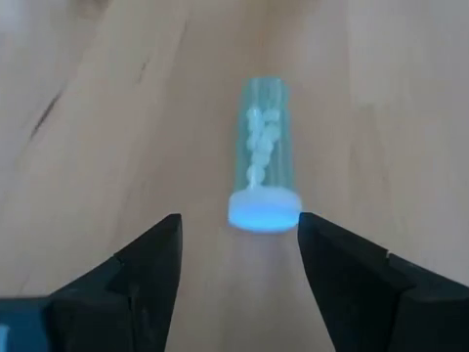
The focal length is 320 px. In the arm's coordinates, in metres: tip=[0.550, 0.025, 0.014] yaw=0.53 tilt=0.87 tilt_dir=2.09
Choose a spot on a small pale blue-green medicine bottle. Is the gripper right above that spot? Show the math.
Small pale blue-green medicine bottle: at (264, 200)
Where the gripper would land: (245, 232)
Error right in the picture ~ 0.006 m
Error up in the picture ~ 0.007 m
Picture right, in the arm's axes = (cos(yaw), sin(yaw)) = (cos(0.53), sin(0.53)) = (0.863, 0.506)
Picture up, in the arm's axes = (-sin(yaw), cos(yaw)) = (-0.506, 0.863)
Move = error right * picture right + error up * picture up = 0.006 * (0.863, 0.506) + 0.007 * (-0.506, 0.863) = (0.002, 0.009) m
Goal = tip + move = (0.550, 0.025) + (0.002, 0.009) = (0.552, 0.034) m
Length of the move = sqrt(0.002**2 + 0.009**2) = 0.009 m
Lined up (within 0.02 m)? 0.009 < 0.02, so yes
